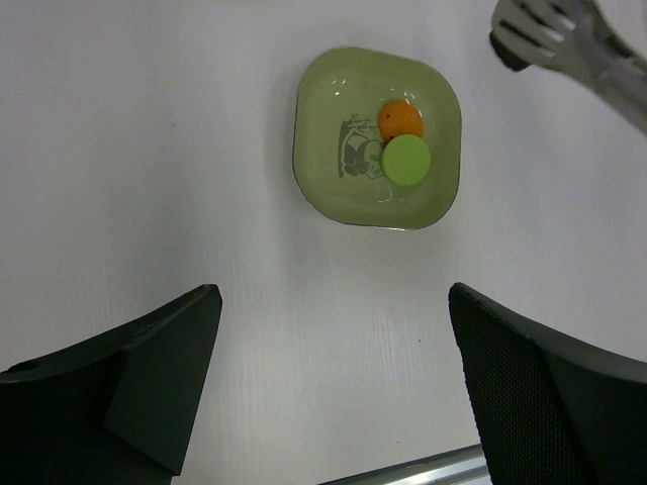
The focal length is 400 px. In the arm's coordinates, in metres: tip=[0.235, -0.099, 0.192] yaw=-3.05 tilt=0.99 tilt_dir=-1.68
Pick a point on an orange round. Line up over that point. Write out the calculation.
Orange round: pixel (398, 118)
Where the gripper would land: (272, 286)
Offset right in the image ~ 0.107 m
Offset up in the image ~ 0.144 m
Image right, in the arm's axes = (cos(yaw), sin(yaw)) = (cos(-3.05), sin(-3.05)) = (-0.996, -0.091)
Image up, in the arm's axes = (-sin(yaw), cos(yaw)) = (0.091, -0.996)
Move = offset right * image right + offset up * image up = 0.107 * (-0.996, -0.091) + 0.144 * (0.091, -0.996) = (-0.093, -0.153) m
Goal = tip + move = (0.235, -0.099) + (-0.093, -0.153) = (0.142, -0.252) m
Distance to move = sqrt((-0.093)**2 + (-0.153)**2) = 0.179 m
Lined up before moving (within 0.02 m)? 0.179 >= 0.02, so no
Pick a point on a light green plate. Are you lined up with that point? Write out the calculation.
Light green plate: pixel (349, 83)
Where the gripper would land: (272, 286)
Offset right in the image ~ 0.062 m
Offset up in the image ~ 0.170 m
Image right, in the arm's axes = (cos(yaw), sin(yaw)) = (cos(-3.05), sin(-3.05)) = (-0.996, -0.091)
Image up, in the arm's axes = (-sin(yaw), cos(yaw)) = (0.091, -0.996)
Move = offset right * image right + offset up * image up = 0.062 * (-0.996, -0.091) + 0.170 * (0.091, -0.996) = (-0.046, -0.175) m
Goal = tip + move = (0.235, -0.099) + (-0.046, -0.175) = (0.189, -0.274) m
Distance to move = sqrt((-0.046)**2 + (-0.175)**2) = 0.181 m
Lined up (within 0.02 m)? 0.181 >= 0.02, so no
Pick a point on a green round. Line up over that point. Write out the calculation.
Green round: pixel (407, 156)
Where the gripper would land: (272, 286)
Offset right in the image ~ 0.112 m
Offset up in the image ~ 0.109 m
Image right, in the arm's axes = (cos(yaw), sin(yaw)) = (cos(-3.05), sin(-3.05)) = (-0.996, -0.091)
Image up, in the arm's axes = (-sin(yaw), cos(yaw)) = (0.091, -0.996)
Move = offset right * image right + offset up * image up = 0.112 * (-0.996, -0.091) + 0.109 * (0.091, -0.996) = (-0.102, -0.119) m
Goal = tip + move = (0.235, -0.099) + (-0.102, -0.119) = (0.133, -0.218) m
Distance to move = sqrt((-0.102)**2 + (-0.119)**2) = 0.157 m
Lined up before moving (within 0.02 m)? 0.157 >= 0.02, so no
